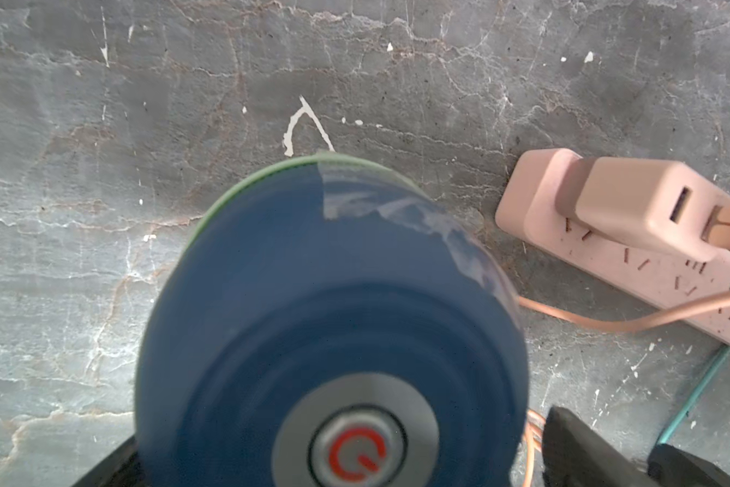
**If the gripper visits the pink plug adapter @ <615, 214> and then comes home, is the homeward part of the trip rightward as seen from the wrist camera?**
No.

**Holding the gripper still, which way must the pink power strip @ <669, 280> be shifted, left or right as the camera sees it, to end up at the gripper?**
Left.

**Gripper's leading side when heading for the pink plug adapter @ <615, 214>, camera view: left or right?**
Right.

